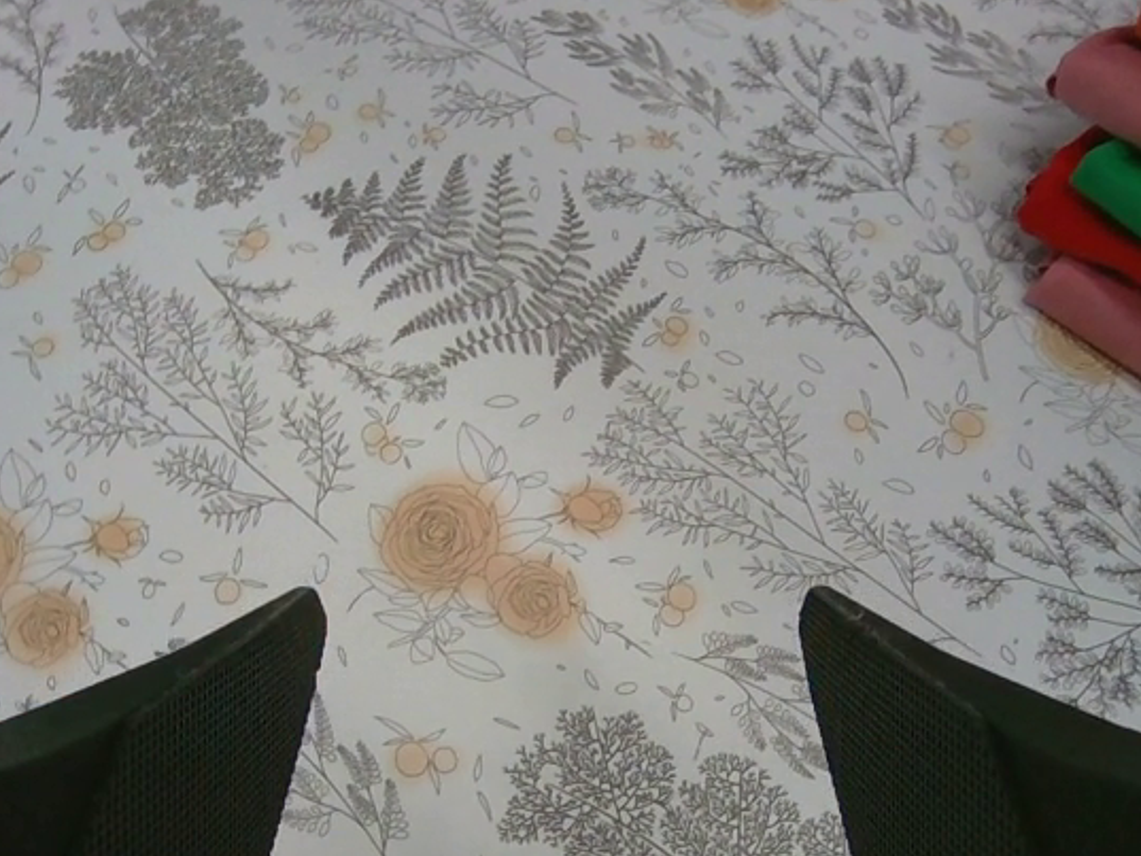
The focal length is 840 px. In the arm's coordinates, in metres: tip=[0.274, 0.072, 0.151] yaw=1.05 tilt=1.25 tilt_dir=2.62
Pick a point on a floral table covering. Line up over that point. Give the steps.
Floral table covering: at (564, 321)
Spot straight below the gripper: (563, 711)
Gap right in the image ~ -0.001 m
Gap up in the image ~ 0.150 m
Image right, in the arm's axes = (cos(yaw), sin(yaw)) = (cos(1.05), sin(1.05)) = (0.498, 0.867)
Image up, in the arm's axes = (-sin(yaw), cos(yaw)) = (-0.867, 0.498)
Move = gap right * image right + gap up * image up = -0.001 * (0.498, 0.867) + 0.150 * (-0.867, 0.498) = (-0.131, 0.074) m
Target = tip + move = (0.274, 0.072) + (-0.131, 0.074) = (0.143, 0.146) m
Length of the move = sqrt((-0.131)**2 + 0.074**2) = 0.150 m
Already lined up (within 0.02 m)? 0.150 >= 0.02, so no
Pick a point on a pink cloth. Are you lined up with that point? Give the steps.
Pink cloth: at (1093, 304)
Spot straight below the gripper: (563, 711)
Gap right in the image ~ 0.200 m
Gap up in the image ~ 0.148 m
Image right, in the arm's axes = (cos(yaw), sin(yaw)) = (cos(1.05), sin(1.05)) = (0.498, 0.867)
Image up, in the arm's axes = (-sin(yaw), cos(yaw)) = (-0.867, 0.498)
Move = gap right * image right + gap up * image up = 0.200 * (0.498, 0.867) + 0.148 * (-0.867, 0.498) = (-0.029, 0.247) m
Target = tip + move = (0.274, 0.072) + (-0.029, 0.247) = (0.245, 0.319) m
Length of the move = sqrt((-0.029)**2 + 0.247**2) = 0.249 m
Lined up (within 0.02 m)? 0.249 >= 0.02, so no
